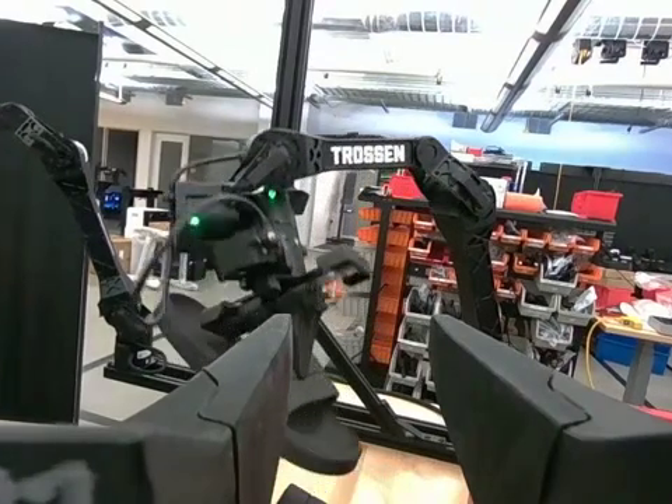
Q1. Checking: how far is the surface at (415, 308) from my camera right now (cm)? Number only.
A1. 225

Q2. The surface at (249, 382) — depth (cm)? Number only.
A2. 7

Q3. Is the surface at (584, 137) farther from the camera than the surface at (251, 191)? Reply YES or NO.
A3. YES

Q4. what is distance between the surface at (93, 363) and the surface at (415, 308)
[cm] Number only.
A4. 188

